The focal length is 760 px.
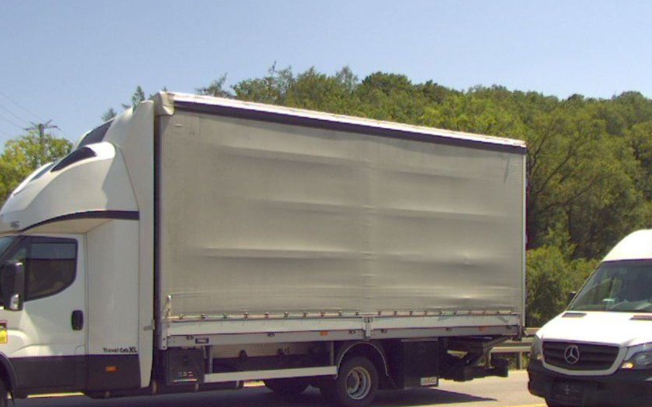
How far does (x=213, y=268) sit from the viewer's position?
9.29m

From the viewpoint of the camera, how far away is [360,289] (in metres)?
10.4

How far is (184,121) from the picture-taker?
958 centimetres

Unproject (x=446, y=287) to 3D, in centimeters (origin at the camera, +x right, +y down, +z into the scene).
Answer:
(175, 119, 1138)

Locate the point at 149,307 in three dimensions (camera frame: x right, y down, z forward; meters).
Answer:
(-2.14, 1.19, 8.99)

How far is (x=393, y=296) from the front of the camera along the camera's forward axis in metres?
10.7

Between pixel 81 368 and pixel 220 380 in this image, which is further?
pixel 220 380

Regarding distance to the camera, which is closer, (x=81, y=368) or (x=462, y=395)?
(x=81, y=368)

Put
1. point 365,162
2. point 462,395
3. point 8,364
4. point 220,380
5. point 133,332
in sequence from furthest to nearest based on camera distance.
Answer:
point 462,395
point 365,162
point 220,380
point 133,332
point 8,364

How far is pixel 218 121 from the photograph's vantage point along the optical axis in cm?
938

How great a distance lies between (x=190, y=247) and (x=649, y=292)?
280 inches

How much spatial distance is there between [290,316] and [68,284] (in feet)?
9.40

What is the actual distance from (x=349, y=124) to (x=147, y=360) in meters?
3.98

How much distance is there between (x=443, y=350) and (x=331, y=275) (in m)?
2.42

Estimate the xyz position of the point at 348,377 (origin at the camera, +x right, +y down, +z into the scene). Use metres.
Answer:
(0.36, 2.75, 12.47)

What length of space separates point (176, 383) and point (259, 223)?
85.9 inches

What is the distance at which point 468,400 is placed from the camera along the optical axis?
1105cm

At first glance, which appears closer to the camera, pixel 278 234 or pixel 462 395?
pixel 278 234

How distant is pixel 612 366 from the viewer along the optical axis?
996 centimetres

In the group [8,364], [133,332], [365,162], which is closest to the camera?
[8,364]

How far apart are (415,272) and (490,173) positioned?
207 centimetres

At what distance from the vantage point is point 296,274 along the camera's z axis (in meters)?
9.86

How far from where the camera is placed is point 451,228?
1152 cm
